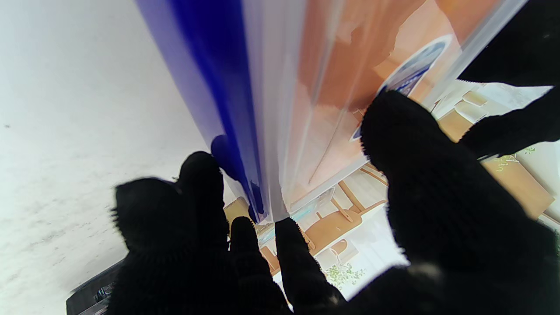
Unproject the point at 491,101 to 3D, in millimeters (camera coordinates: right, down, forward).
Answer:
(682, -184, 731)

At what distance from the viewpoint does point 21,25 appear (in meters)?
0.074

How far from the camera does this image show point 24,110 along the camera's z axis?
9.3 cm

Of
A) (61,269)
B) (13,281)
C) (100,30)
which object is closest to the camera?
(100,30)

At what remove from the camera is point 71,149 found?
0.390ft

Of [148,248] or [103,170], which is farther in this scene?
[103,170]

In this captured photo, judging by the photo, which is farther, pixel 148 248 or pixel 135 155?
pixel 135 155

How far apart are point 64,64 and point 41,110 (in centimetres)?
2.3

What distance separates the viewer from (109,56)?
9.6 cm

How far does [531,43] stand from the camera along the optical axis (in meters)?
0.123

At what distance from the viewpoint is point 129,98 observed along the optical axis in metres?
0.115

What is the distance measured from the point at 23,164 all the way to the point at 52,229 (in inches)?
2.70

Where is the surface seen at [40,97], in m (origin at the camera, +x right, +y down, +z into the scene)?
(-0.091, -0.025, 0.093)

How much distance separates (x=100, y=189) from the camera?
0.499 ft

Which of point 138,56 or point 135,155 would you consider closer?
point 138,56

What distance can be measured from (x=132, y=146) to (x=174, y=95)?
4.1 centimetres

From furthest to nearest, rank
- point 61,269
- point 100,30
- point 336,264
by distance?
point 336,264 → point 61,269 → point 100,30

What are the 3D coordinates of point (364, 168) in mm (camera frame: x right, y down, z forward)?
(265, 21, 686)

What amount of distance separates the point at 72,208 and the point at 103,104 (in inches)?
3.32

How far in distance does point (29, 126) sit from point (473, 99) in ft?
3.223

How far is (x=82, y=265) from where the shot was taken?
0.215 meters

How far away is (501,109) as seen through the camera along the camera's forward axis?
0.715 meters

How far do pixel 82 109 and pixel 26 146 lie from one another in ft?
0.096
